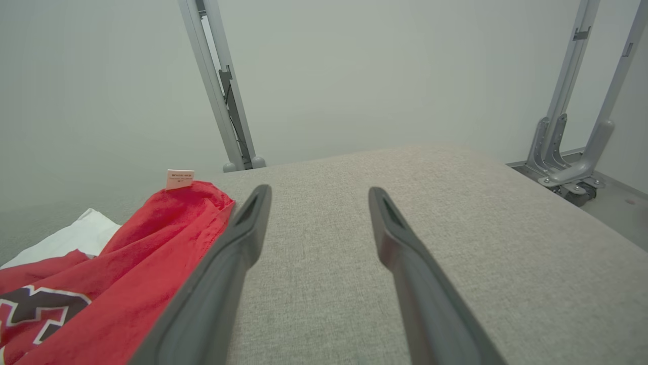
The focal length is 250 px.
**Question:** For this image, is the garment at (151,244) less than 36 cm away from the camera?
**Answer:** Yep

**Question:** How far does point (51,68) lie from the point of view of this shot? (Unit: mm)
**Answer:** 550 mm from the camera.

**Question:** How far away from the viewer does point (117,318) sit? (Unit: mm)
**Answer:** 165 mm, roughly.

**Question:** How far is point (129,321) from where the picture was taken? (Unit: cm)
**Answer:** Around 16.7 cm.

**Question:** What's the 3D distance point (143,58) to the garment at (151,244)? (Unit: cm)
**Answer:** 57.0 cm

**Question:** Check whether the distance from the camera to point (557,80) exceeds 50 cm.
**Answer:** Yep

